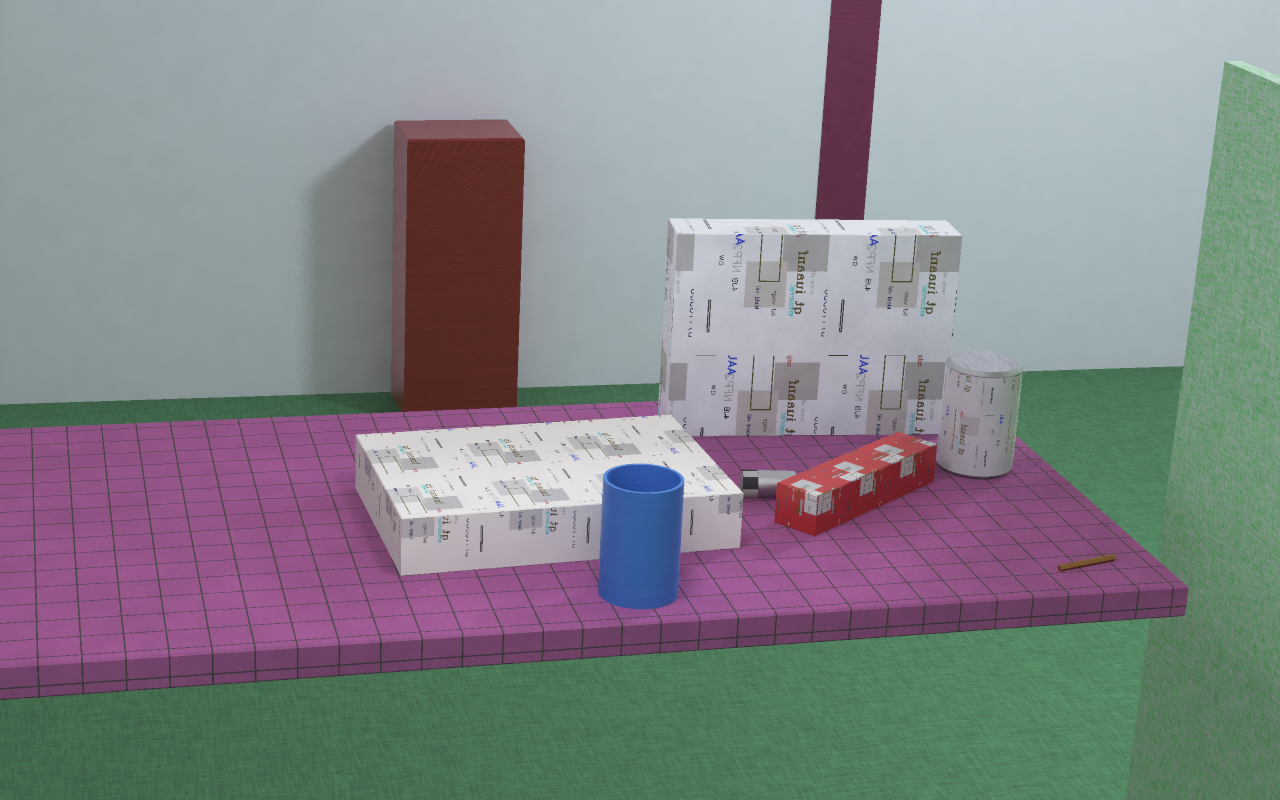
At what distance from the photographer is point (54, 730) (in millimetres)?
3189

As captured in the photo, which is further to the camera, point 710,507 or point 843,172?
point 843,172

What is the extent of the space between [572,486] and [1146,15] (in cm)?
299.8

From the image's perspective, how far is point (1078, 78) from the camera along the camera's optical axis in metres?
4.678

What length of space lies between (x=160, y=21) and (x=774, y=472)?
2436mm

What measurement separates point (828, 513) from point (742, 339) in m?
0.261

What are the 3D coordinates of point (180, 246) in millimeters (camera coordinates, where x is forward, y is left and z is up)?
(4371, 875, 292)

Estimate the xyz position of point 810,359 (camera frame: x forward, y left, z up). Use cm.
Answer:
(228.1, -16.9, 4.0)

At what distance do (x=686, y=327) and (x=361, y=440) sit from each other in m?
0.357

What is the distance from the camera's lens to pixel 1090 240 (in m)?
4.809

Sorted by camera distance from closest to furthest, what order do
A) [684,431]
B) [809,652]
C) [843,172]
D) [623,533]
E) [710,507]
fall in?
[623,533]
[710,507]
[684,431]
[809,652]
[843,172]

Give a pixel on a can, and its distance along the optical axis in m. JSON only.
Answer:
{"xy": [979, 414], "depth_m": 2.190}

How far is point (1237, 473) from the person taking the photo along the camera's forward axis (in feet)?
8.003

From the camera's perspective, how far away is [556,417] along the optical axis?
7.626ft

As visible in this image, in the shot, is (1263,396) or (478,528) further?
(1263,396)

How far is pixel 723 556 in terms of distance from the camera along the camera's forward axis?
201.2 cm

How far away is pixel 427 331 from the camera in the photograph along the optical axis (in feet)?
14.298

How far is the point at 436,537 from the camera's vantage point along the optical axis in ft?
6.355
